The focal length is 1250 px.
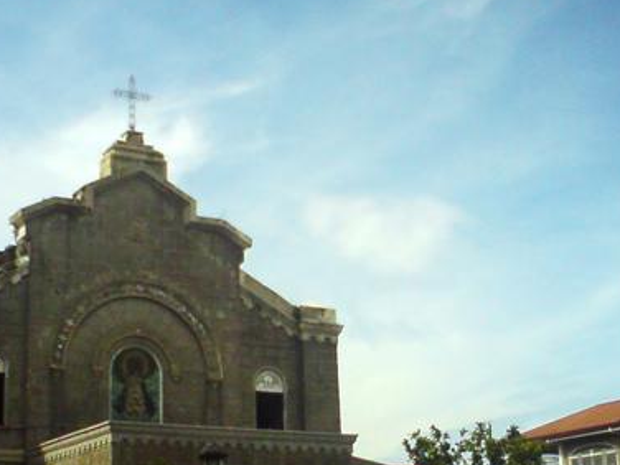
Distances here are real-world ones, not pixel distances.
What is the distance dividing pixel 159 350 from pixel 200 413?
90.3 inches

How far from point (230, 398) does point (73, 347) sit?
5237 millimetres

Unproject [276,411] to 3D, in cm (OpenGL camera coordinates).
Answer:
(-109, -575, -3991)

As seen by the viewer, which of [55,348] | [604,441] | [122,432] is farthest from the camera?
[604,441]

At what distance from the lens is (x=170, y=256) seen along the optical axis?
128 ft

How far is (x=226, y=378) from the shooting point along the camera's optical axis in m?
38.7

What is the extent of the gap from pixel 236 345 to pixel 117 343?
4.00 meters

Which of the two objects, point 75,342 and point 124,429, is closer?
point 124,429

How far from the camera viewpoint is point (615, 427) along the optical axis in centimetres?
5175

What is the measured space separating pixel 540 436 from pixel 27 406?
27.9 metres

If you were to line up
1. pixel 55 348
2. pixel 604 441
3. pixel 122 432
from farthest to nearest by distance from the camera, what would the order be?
pixel 604 441, pixel 55 348, pixel 122 432

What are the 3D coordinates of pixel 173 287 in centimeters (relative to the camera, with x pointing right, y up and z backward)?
(-424, -173, -3872)

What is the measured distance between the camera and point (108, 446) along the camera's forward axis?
100 feet

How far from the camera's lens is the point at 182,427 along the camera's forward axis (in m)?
31.8

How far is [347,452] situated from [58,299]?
9.78m

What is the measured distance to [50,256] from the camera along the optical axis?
37131 mm

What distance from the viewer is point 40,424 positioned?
35.4 meters

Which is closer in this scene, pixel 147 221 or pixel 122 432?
pixel 122 432

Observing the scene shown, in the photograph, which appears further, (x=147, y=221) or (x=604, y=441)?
(x=604, y=441)

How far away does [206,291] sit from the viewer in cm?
3935

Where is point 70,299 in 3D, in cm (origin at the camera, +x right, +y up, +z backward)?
(-717, -200, -3702)

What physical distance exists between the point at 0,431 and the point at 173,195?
368 inches

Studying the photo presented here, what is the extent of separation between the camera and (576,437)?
54.2 m
